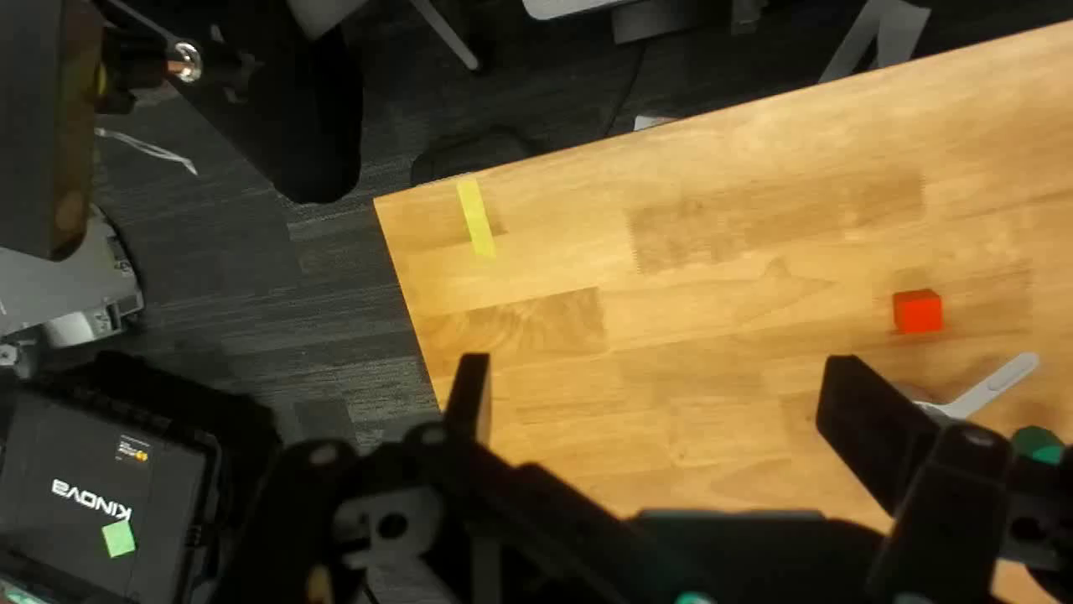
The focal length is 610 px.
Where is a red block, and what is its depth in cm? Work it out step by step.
Location: (918, 304)
Edge pixels: (917, 290), (919, 332)
Span in pixels = √((919 − 917)² + (332 − 290)²) = 42 px
Physical span ≈ 3.9 cm
Distance from the camera = focal length × physical span / span in pixels = 610 × 3.9 / 42 = 56.6 cm
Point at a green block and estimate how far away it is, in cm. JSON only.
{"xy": [117, 531], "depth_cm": 159.0}
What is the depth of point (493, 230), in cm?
67.6
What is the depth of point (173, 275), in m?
1.763
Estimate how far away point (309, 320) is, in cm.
169.1
